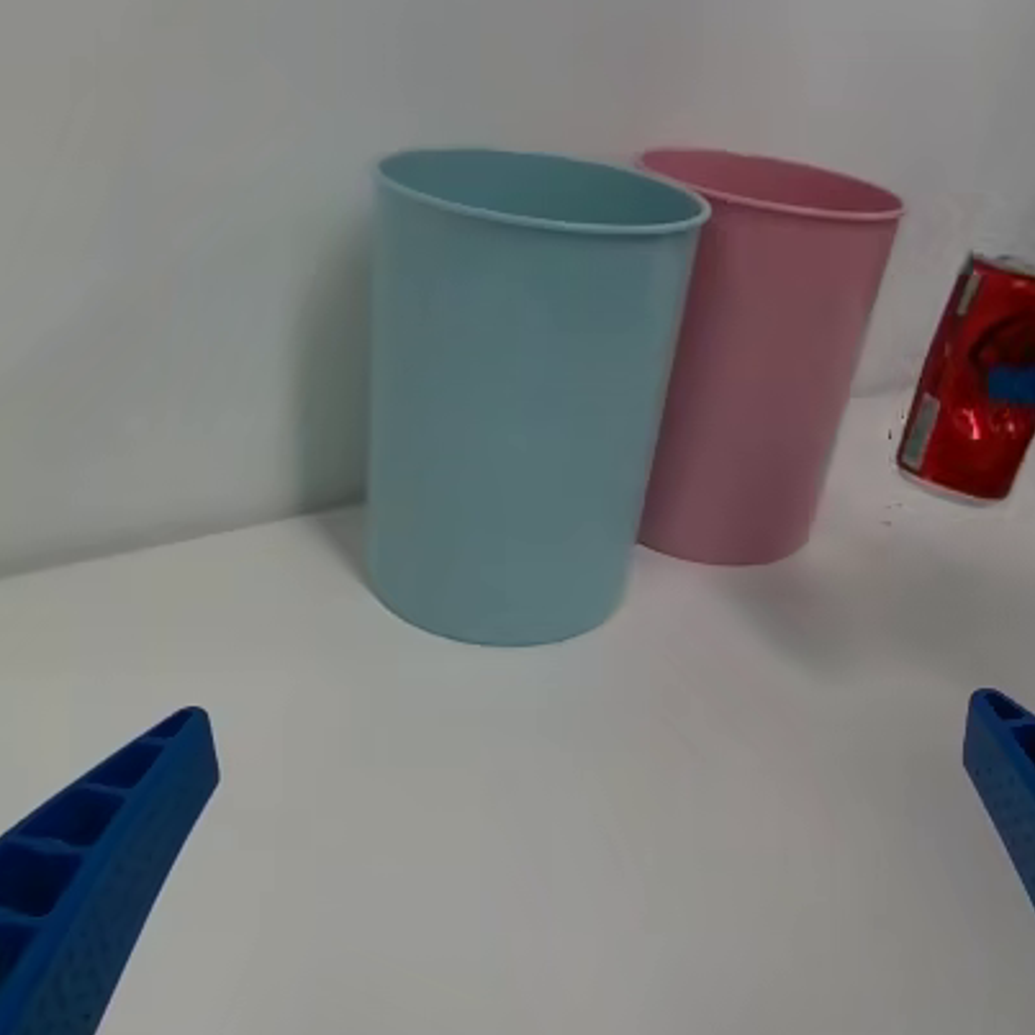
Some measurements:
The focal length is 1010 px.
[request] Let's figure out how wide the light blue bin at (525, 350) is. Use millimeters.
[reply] 140
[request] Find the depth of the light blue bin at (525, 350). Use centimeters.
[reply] 43.5
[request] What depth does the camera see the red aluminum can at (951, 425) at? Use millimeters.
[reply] 452
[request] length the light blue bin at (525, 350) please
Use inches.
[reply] 10.5
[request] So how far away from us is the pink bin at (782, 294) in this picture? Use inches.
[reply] 21.4
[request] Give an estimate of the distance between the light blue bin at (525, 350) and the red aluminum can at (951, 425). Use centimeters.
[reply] 19.3
